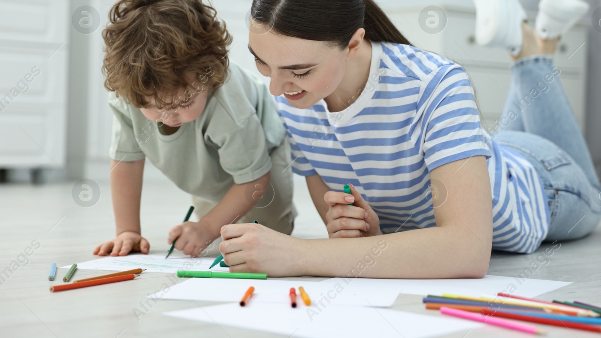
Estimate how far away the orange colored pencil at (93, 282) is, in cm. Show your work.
Opposite edges: (49, 289), (135, 276)
Real span across the view ≈ 11.8 cm
Apparent span = sqrt((135 - 49)^2 + (289 - 276)^2) = 87 px
Focal length ≈ 640 px
Distance = focal length * real span / apparent span = 640 * 11.8 / 87 = 86.8 cm
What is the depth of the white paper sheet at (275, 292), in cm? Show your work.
Opposite edges: (171, 286), (399, 294)
Real span across the view ≈ 28.9 cm
Apparent span = sqrt((399 - 171)^2 + (294 - 286)^2) = 228 px
Distance = focal length * real span / apparent span = 640 * 28.9 / 228 = 81.1 cm
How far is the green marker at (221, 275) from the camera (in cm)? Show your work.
Opposite edges: (176, 273), (267, 276)
Real span across the view ≈ 12.7 cm
Apparent span = sqrt((267 - 176)^2 + (276 - 273)^2) = 91 px
Distance = focal length * real span / apparent span = 640 * 12.7 / 91 = 89.3 cm
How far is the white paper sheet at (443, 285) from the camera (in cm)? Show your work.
Opposite edges: (321, 280), (562, 287)
Real span across the view ≈ 32.6 cm
Apparent span = sqrt((562 - 321)^2 + (287 - 280)^2) = 241 px
Distance = focal length * real span / apparent span = 640 * 32.6 / 241 = 86.6 cm
